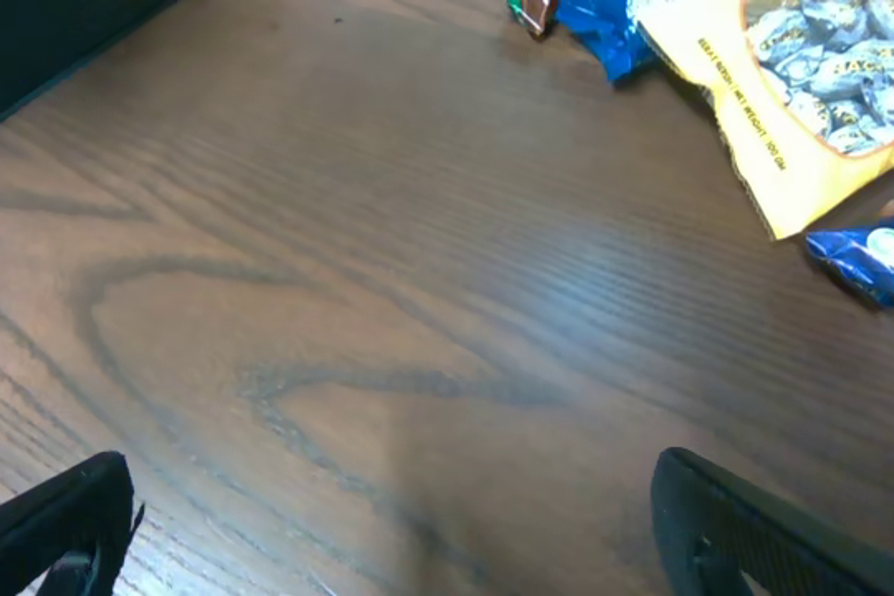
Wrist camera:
### Does the part of the bag near (803, 65) lie within pixel columns 0 to width / 2?
1) yes
2) no
2

### If the arm reached for the image centre instead of the bag near (803, 65), which way would it be off from the bag near (803, 65), right or left?
1) right
2) left
2

### Relative to the blue packet near (869, 255), is the camera's pointing error a leftward one?
1) yes
2) no
1

